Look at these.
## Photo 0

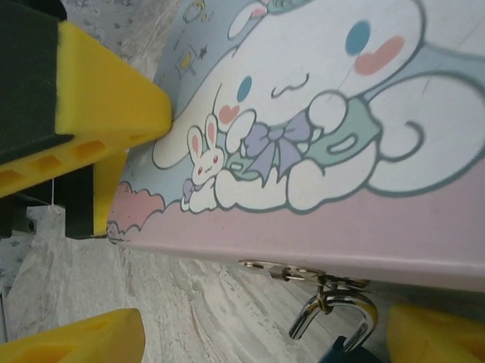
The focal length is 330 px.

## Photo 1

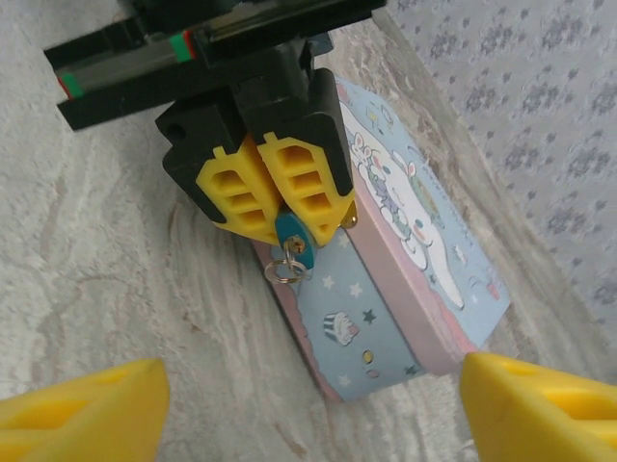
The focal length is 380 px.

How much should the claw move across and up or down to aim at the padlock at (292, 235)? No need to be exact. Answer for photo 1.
left 7 mm and up 8 mm
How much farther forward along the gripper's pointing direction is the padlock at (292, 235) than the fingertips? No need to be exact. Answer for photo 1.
roughly 62 mm
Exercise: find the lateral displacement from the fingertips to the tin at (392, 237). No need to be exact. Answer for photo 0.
right 18 mm
